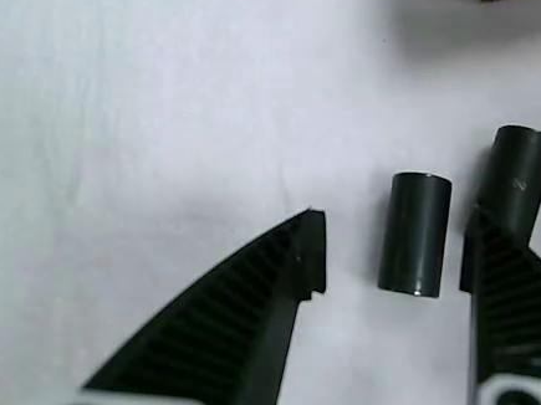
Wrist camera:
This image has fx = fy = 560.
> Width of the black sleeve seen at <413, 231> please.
1.7 cm.
